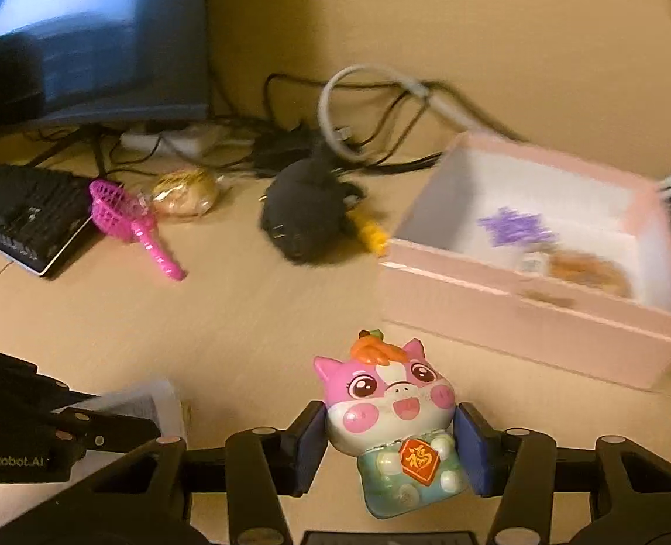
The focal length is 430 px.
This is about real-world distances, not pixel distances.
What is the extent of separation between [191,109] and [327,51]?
0.552 ft

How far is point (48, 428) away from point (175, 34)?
1.242 ft

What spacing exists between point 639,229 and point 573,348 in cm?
19.4

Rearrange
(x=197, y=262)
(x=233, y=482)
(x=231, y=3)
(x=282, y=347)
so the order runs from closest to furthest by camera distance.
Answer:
(x=233, y=482) < (x=282, y=347) < (x=197, y=262) < (x=231, y=3)

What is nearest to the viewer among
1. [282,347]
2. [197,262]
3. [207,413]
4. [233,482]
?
[233,482]

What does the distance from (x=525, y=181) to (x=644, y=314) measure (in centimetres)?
20.8

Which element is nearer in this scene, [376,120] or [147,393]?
[147,393]

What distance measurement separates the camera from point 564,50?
0.339 m

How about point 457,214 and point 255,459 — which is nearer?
point 255,459

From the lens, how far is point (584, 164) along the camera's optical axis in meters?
0.338

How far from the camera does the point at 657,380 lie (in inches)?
9.01

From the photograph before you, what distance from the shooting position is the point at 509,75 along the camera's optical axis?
382mm

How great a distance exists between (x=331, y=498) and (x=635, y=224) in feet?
1.167

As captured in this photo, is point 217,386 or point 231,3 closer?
point 217,386

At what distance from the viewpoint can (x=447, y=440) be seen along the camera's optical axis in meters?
0.118

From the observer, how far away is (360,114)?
488mm

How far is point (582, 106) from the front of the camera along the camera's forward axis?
36.2 centimetres

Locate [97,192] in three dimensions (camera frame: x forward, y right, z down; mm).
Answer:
(378, -234, -80)

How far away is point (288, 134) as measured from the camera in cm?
49.2

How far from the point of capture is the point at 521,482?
67 mm

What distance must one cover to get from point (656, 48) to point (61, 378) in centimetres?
57.8

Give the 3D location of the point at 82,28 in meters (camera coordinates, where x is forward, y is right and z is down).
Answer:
(0.412, -0.323, -0.303)

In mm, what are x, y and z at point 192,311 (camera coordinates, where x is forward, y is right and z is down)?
(321, -109, 28)
